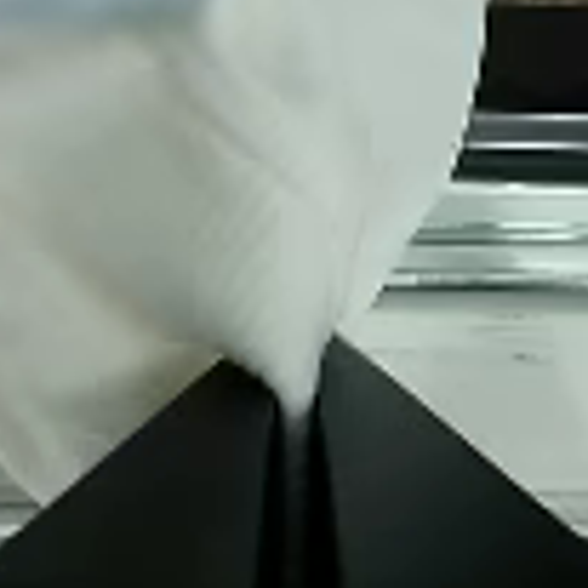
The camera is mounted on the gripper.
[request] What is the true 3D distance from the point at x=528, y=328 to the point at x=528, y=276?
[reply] ~2.0 centimeters
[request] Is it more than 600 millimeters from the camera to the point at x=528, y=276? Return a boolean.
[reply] False
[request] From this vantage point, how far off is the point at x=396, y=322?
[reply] 45.7 centimeters or so.
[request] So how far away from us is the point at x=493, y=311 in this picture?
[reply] Close to 45.8 centimeters.
